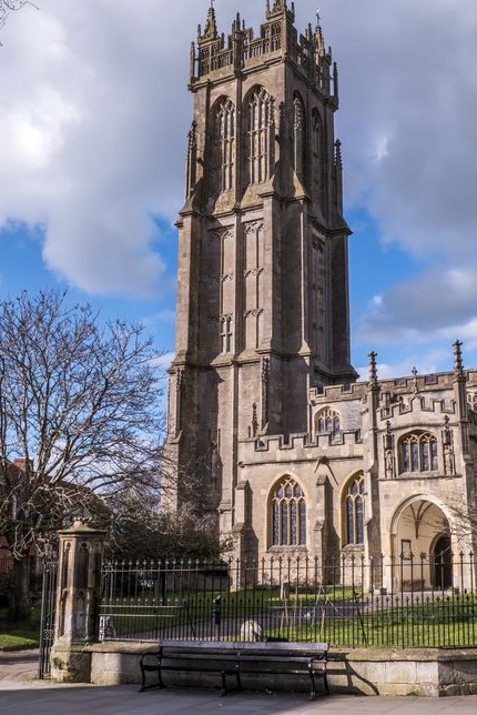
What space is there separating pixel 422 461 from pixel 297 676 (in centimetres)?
2409

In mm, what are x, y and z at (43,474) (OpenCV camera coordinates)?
(-5213, 3129, 22779)

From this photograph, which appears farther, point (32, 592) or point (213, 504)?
point (213, 504)

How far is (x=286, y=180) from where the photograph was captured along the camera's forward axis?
189 feet

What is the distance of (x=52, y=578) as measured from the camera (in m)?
16.0

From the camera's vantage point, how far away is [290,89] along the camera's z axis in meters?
60.3

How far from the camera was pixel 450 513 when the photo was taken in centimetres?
3363

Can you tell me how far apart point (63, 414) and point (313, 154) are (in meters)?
43.9

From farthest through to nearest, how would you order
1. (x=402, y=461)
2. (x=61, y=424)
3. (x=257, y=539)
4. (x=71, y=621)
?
(x=257, y=539)
(x=402, y=461)
(x=61, y=424)
(x=71, y=621)

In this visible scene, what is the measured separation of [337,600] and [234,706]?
437 inches

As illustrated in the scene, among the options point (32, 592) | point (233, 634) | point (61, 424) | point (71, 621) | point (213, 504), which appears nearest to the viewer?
point (71, 621)

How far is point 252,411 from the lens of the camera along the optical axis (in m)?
52.4

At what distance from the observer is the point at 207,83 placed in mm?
62832

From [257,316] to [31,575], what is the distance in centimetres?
2850

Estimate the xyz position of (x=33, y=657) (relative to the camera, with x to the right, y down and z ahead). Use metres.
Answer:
(-4.42, 6.49, 18.48)

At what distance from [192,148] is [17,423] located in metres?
40.9

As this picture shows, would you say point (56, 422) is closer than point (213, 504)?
Yes

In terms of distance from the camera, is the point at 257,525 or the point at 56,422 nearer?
the point at 56,422

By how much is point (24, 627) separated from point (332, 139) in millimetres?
49972

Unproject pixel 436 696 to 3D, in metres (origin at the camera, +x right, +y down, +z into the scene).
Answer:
(2.76, 4.72, 11.83)

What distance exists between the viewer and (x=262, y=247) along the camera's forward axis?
5650 centimetres

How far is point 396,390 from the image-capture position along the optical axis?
46474 mm

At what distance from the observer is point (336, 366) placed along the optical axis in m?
58.9
